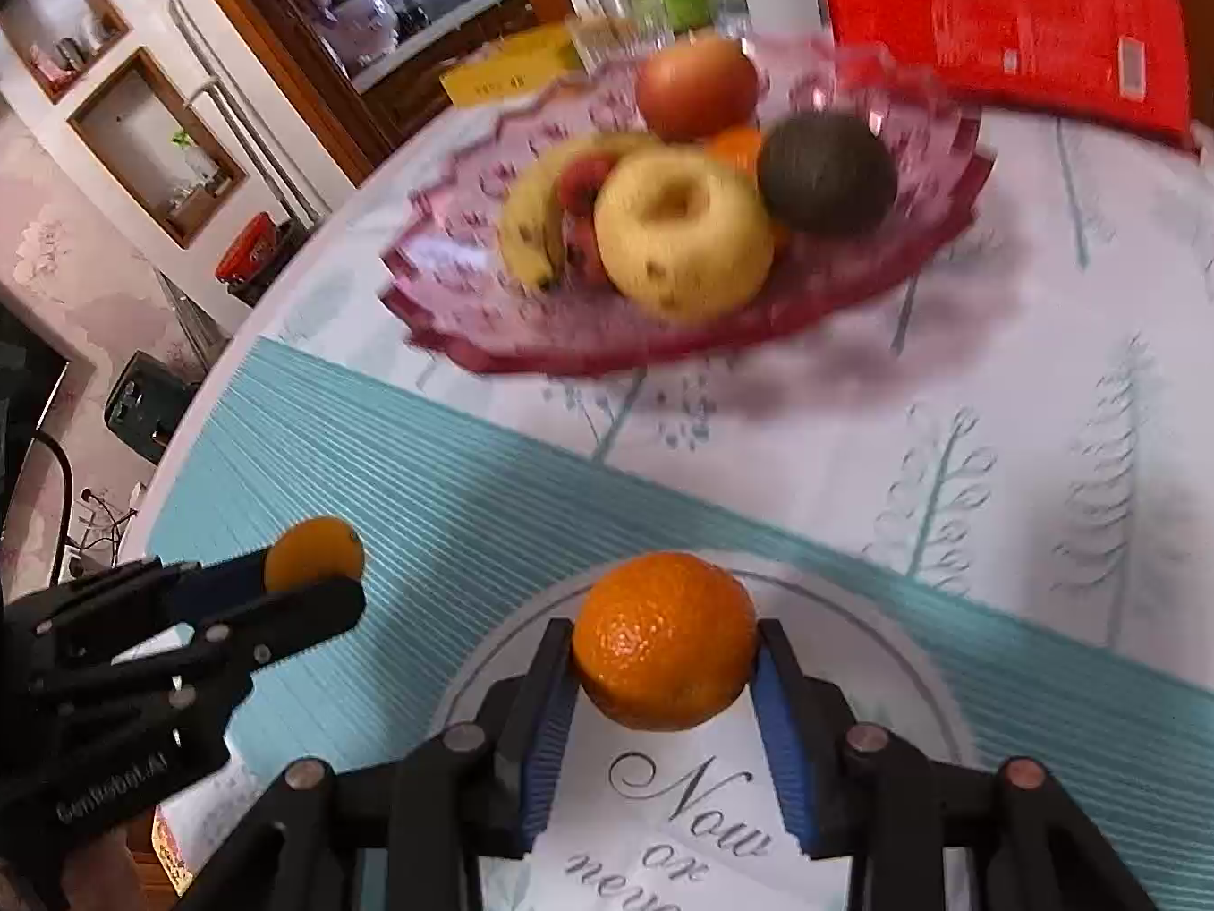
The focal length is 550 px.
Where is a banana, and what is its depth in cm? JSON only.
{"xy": [529, 227], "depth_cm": 22.9}
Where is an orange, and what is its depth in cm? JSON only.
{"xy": [663, 635], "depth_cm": 10.5}
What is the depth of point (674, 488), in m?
0.206
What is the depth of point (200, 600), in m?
0.126
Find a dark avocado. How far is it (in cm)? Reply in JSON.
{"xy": [827, 179], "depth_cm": 16.8}
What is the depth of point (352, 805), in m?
0.064
